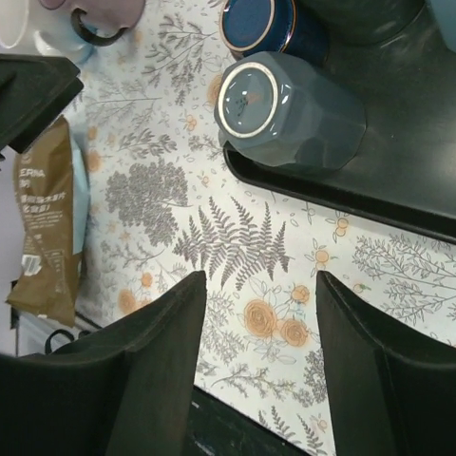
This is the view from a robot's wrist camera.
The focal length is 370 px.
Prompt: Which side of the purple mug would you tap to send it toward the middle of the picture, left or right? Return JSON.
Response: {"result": "left"}

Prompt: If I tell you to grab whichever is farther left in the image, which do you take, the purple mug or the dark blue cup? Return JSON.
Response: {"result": "the purple mug"}

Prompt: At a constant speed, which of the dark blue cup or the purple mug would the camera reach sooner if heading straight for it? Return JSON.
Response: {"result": "the dark blue cup"}

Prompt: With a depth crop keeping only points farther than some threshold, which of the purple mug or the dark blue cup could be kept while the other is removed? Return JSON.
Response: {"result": "the purple mug"}

